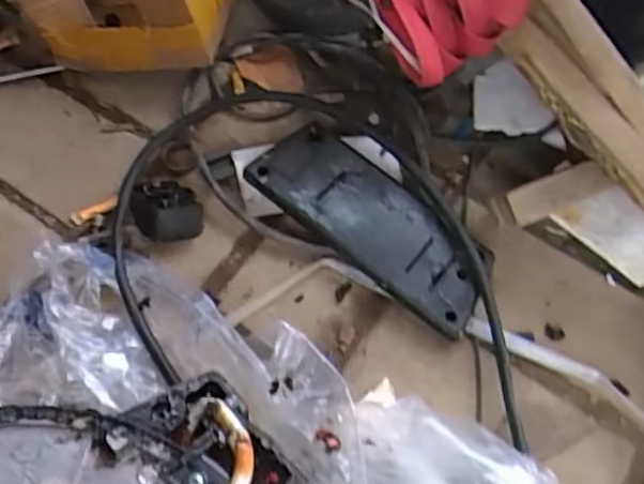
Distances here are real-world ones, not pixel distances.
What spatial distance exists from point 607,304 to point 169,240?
12.39 inches

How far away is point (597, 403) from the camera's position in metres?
0.435

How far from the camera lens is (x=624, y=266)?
0.482 meters

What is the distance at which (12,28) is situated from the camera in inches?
21.70

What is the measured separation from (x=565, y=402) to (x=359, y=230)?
17.9 cm

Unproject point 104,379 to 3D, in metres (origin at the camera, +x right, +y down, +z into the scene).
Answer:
(-0.134, 0.085, 0.404)

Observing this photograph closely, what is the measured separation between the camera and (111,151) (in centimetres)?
50.3

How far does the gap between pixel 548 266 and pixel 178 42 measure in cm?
31.9

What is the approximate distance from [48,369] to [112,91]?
233 mm

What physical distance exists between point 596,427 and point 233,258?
0.270 m

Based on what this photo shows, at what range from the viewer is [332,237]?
0.462 metres

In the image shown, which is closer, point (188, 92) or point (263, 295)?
point (263, 295)

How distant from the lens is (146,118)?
1.712 ft

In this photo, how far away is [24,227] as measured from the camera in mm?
463

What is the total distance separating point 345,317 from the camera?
45.4 centimetres

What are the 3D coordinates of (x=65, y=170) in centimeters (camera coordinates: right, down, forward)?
(-19.4, -5.4, 49.7)

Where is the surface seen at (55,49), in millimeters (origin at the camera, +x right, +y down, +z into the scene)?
(-209, -150, 513)

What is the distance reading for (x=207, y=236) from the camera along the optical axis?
476 mm

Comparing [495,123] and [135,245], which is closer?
[135,245]

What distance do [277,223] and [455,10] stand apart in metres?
0.191

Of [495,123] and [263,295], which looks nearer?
[263,295]

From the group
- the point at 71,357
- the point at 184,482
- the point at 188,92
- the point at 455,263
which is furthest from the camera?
the point at 188,92

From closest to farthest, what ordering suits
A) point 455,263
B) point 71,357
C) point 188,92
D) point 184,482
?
point 184,482 < point 71,357 < point 455,263 < point 188,92
